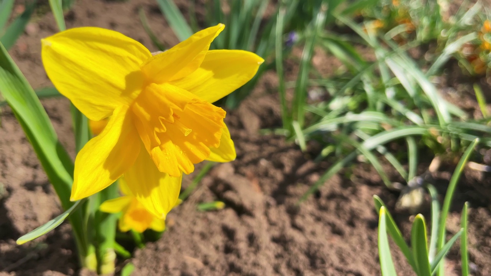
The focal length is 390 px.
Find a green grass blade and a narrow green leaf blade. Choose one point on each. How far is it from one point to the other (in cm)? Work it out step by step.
Green grass blade: at (450, 198), depth ≈ 24.2 cm
Narrow green leaf blade: at (433, 220), depth ≈ 27.2 cm
Offset in the image plane ≈ 2.1 cm
Depth offset = 27.2 - 24.2 = 3.0 cm
Distance = √(offset in the image plane² + depth offset²) = √(2.1² + 3.0²) = 3.7 cm
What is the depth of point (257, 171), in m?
0.349
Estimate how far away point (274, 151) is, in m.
0.368
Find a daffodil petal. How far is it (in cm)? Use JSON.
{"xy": [95, 68], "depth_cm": 16.5}
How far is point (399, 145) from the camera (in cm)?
37.4
